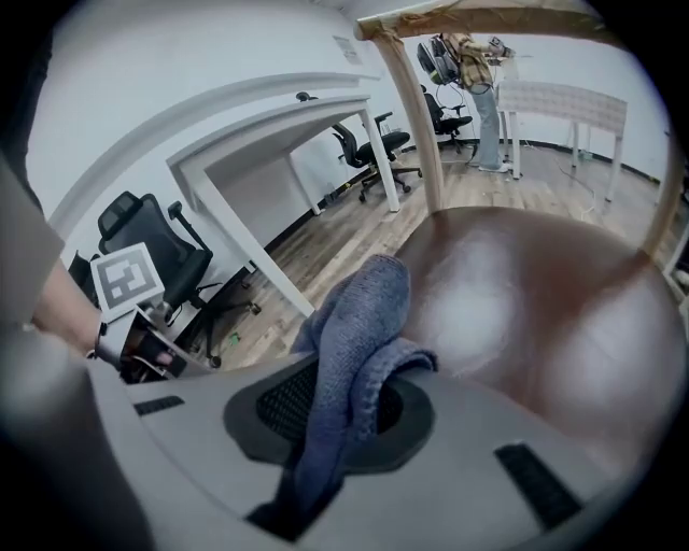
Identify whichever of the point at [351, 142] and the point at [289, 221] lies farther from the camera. point at [289, 221]
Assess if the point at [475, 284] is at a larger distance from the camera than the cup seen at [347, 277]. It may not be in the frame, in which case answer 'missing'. missing
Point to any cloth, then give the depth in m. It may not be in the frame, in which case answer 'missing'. [361, 322], 0.073 m
